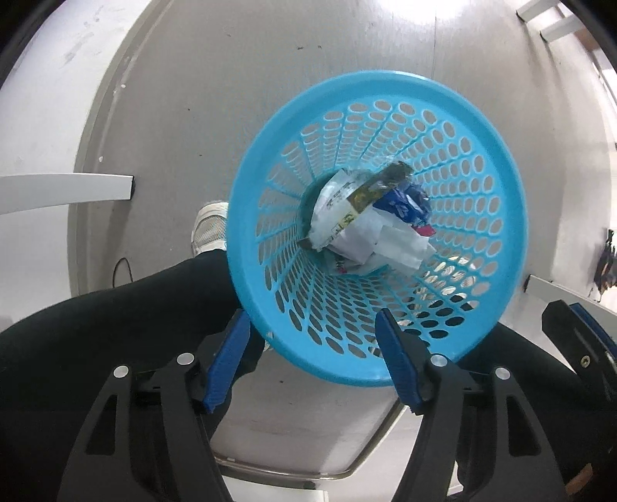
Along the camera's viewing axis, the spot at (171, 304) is 6.4 inches out.
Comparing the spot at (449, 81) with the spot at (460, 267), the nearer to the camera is the spot at (460, 267).
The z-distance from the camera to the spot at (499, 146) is 5.4 inches.
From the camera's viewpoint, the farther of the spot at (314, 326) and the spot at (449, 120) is the spot at (314, 326).
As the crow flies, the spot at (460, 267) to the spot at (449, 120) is 6.6 inches.
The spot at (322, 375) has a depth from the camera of 7.0 inches.
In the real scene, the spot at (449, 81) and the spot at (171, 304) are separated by 23.7 inches, point to point.
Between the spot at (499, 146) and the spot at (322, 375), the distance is 9.7 inches.
